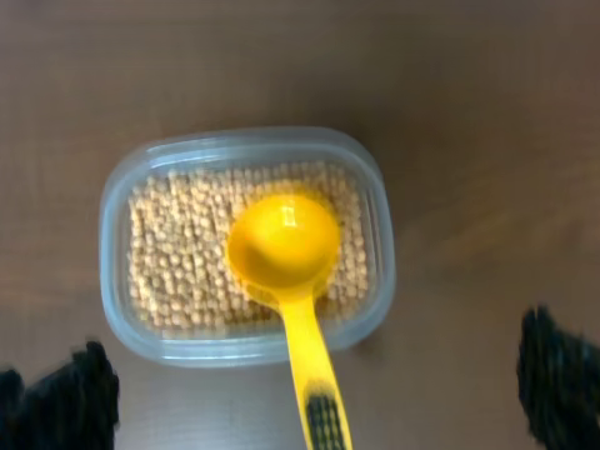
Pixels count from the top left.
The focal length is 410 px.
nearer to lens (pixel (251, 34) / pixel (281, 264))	pixel (281, 264)
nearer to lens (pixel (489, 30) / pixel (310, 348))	pixel (310, 348)
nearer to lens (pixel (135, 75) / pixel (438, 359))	pixel (438, 359)
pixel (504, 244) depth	30 centimetres
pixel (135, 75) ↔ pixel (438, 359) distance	32 centimetres
